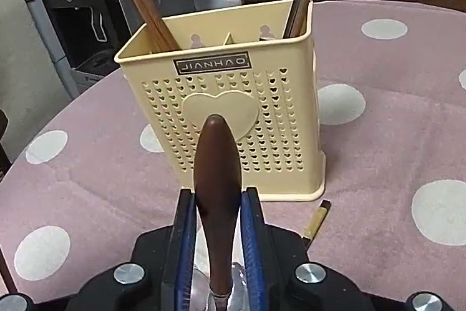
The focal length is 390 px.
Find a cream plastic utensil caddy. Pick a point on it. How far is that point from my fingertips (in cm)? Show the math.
Where the fingertips would meet: pixel (220, 208), depth: about 12.9 cm
Cream plastic utensil caddy: pixel (246, 75), depth: about 25.4 cm
Ahead = object depth - fingertip depth = 25.4 - 12.9 = 12.5 cm
Right of the fingertips: about 1.8 cm
Down from the fingertips: about -5.4 cm
Distance = sqrt(ahead^2 + right^2 + down^2) = sqrt(12.5^2 + 1.8^2 + (-5.4)^2) = 13.7 cm
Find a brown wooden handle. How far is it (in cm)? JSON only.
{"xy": [218, 163], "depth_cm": 12.3}
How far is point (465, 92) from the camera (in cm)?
36.4
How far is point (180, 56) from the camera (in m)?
0.26
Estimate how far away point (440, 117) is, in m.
0.35
